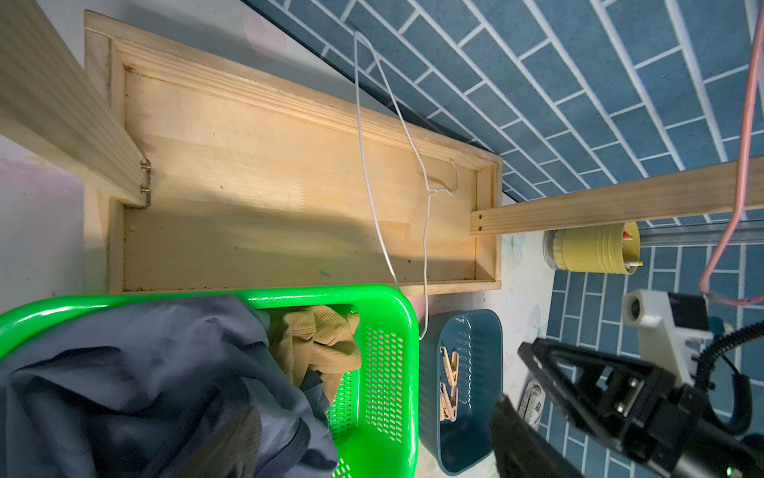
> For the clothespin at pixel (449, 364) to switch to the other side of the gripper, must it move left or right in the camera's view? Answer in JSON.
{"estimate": "left"}
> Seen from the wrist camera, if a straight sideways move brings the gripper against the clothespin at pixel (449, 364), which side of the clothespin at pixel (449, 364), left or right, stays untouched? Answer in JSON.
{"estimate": "right"}
